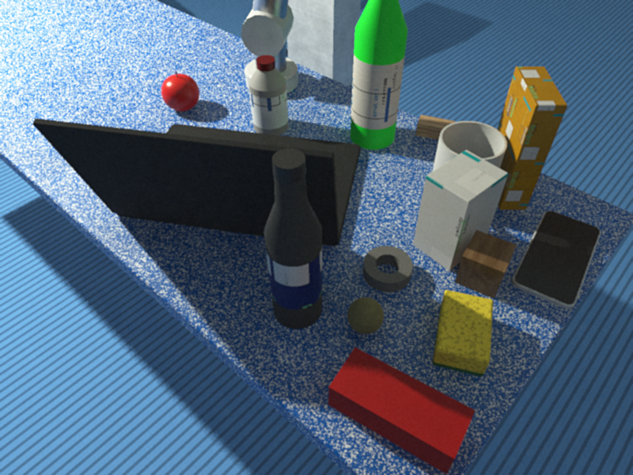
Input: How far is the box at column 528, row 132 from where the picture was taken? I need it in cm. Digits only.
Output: 64.4
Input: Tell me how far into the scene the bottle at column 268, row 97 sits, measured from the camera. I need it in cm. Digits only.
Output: 81.8
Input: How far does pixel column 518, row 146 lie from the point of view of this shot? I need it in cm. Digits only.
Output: 67.1
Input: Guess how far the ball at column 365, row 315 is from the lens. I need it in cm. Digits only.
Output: 57.1
